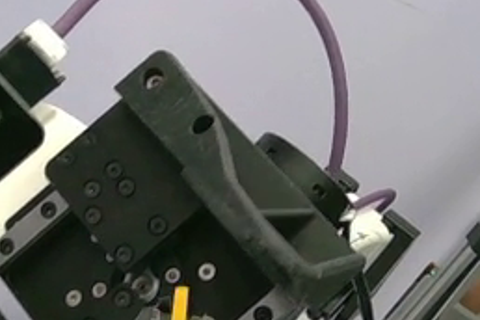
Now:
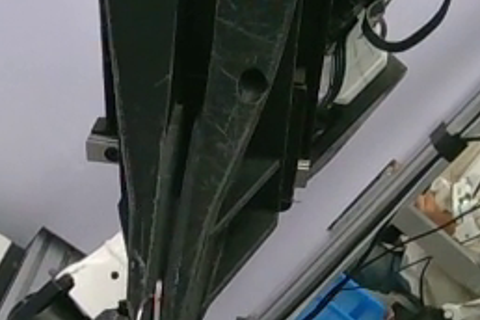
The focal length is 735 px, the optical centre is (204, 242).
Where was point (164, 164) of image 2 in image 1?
moved
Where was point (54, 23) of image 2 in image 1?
hidden
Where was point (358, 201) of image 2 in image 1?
[399, 307]
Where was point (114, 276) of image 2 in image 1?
out of view
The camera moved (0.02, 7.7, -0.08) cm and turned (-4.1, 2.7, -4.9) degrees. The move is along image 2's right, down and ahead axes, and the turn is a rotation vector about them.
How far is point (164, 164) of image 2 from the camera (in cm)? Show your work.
Match in image 1: it moved, so can't triangulate
Estimated depth ≈ 20.3 cm
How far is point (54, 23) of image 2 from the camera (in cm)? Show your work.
Match in image 1: hidden, so can't triangulate
Estimated depth ≈ 78.0 cm
